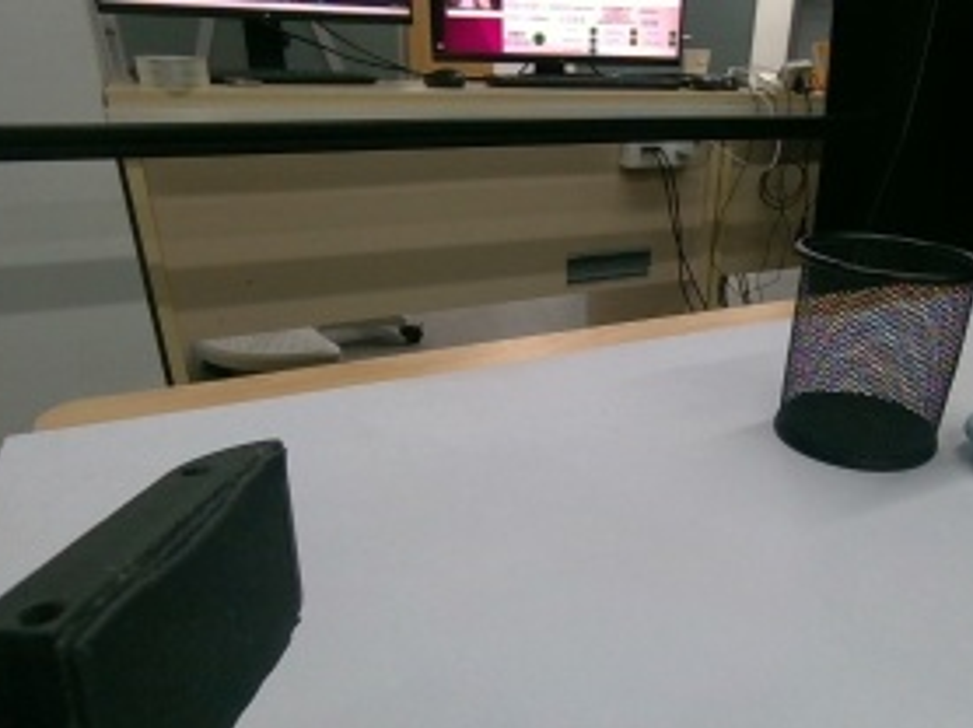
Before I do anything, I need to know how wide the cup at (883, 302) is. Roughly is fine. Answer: 8 cm
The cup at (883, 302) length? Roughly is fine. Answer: 12 cm
